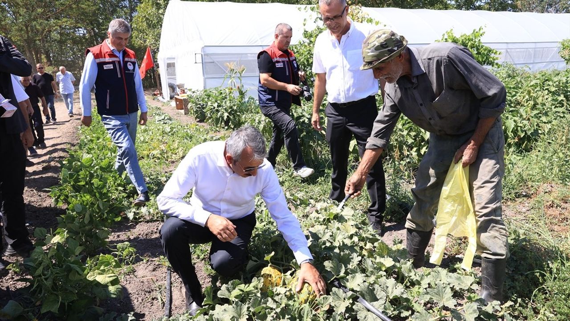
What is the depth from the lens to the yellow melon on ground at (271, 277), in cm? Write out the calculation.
Edge pixels: (268, 265), (268, 289)
Physical size parallel to the image plane ≈ 15.7 cm
Size in the image = 289 - 265 = 24 px
Focal length ≈ 410 px
Depth = focal length × physical size / size in the image = 410 × 15.7 / 24 = 268.2 cm
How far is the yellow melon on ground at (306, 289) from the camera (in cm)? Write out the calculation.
Edge pixels: (295, 276), (311, 301)
Physical size parallel to the image plane ≈ 18.7 cm
Size in the image = √((311 - 295)² + (301 - 276)²) = 30 px
Depth = focal length × physical size / size in the image = 410 × 18.7 / 30 = 255.6 cm
